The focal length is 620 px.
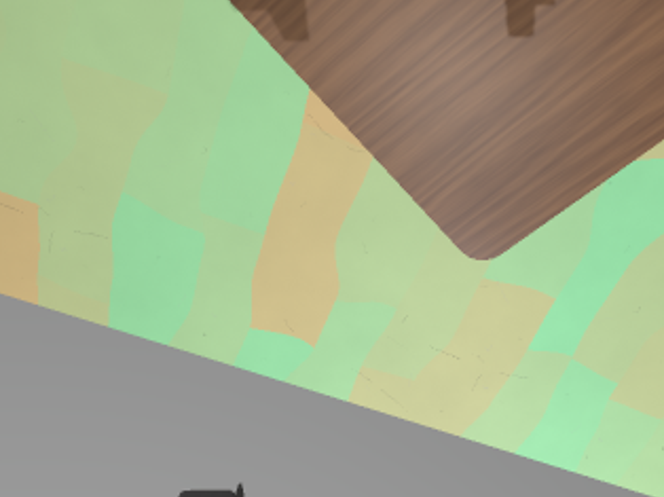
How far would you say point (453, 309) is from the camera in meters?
0.394

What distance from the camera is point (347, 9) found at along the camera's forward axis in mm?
315

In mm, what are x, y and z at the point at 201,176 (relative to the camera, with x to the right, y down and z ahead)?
(-73, -43, 372)

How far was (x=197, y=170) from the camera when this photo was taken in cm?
37.0

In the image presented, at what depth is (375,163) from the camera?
354 millimetres

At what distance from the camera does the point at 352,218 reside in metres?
0.372

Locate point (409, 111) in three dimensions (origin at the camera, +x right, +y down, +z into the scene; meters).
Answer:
(0.043, -0.076, 0.336)

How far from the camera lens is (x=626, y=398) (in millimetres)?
412

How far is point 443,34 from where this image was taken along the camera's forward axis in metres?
0.314

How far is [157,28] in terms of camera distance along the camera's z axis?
334 mm

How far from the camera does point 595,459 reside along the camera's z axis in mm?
442
